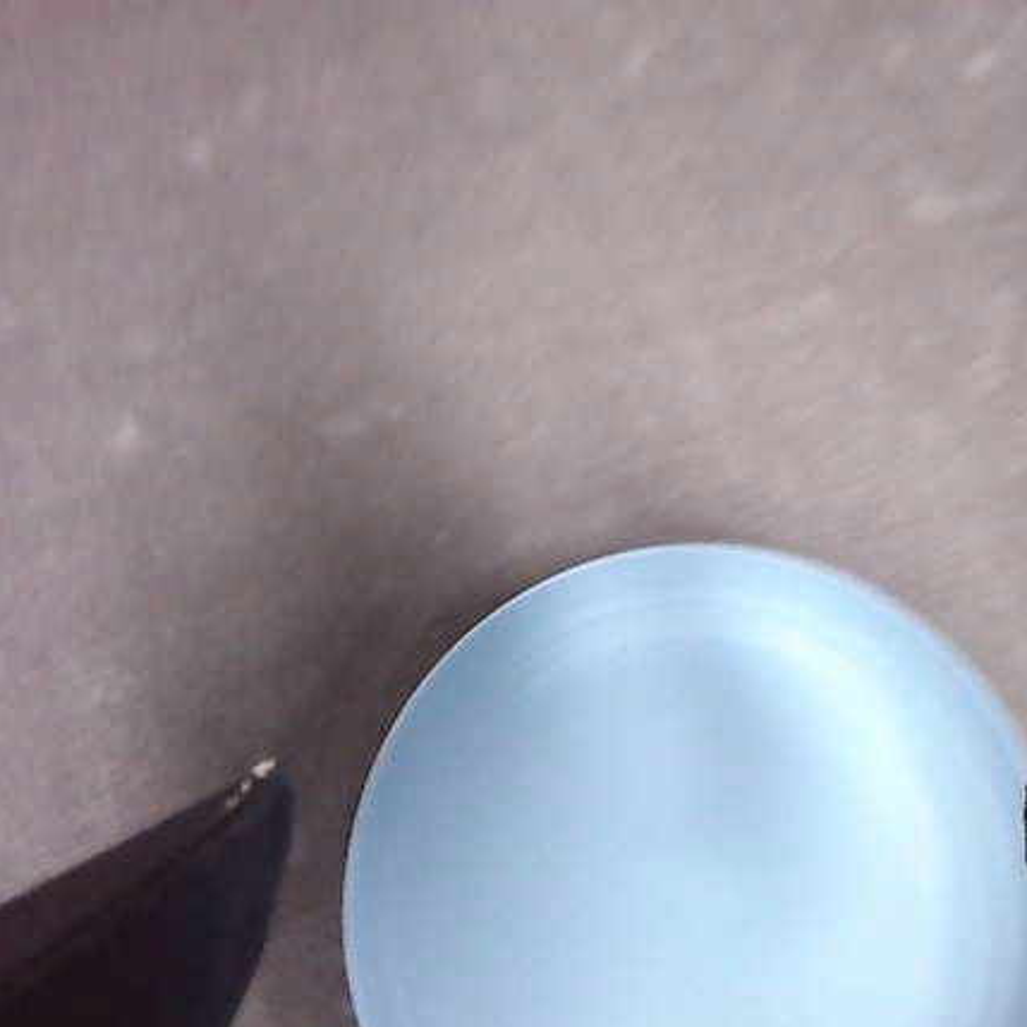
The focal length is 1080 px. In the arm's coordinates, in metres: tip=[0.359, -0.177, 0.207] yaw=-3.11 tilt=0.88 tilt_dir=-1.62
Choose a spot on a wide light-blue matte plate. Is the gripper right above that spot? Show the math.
Wide light-blue matte plate: pixel (690, 891)
Going straight down, the gripper lands at: (596, 1019)
Offset right in the picture ≈ 0.026 m
Offset up in the picture ≈ 0.034 m
Picture right, in the arm's axes = (cos(yaw), sin(yaw)) = (cos(-3.11), sin(-3.11)) = (-1.000, -0.032)
Picture up, in the arm's axes = (-sin(yaw), cos(yaw)) = (0.032, -1.000)
Move = offset right × picture right + offset up × picture up = 0.026 × (-1.000, -0.032) + 0.034 × (0.032, -1.000) = (-0.025, -0.035) m
Goal = tip + move = (0.359, -0.177) + (-0.025, -0.035) = (0.334, -0.212) m
Distance to move = √((-0.025)² + (-0.035)²) = 0.043 m
Lined up (within 0.02 m)? 0.043 ≥ 0.02, so no
